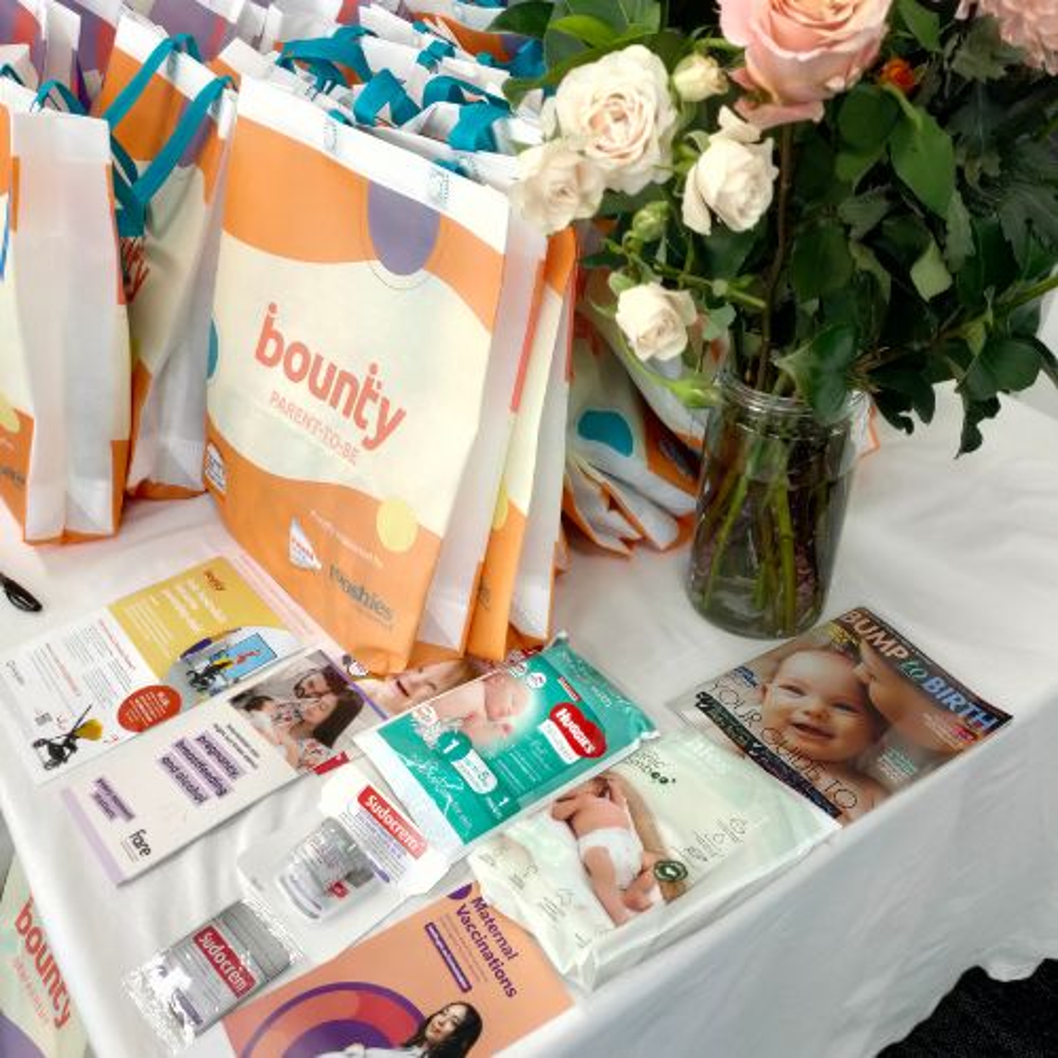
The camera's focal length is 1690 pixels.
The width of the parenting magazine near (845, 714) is 134 millimeters.
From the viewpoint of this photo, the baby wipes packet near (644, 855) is 977 millimeters away.
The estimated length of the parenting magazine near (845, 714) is 216 millimeters.
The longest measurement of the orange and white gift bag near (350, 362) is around 354 millimeters.
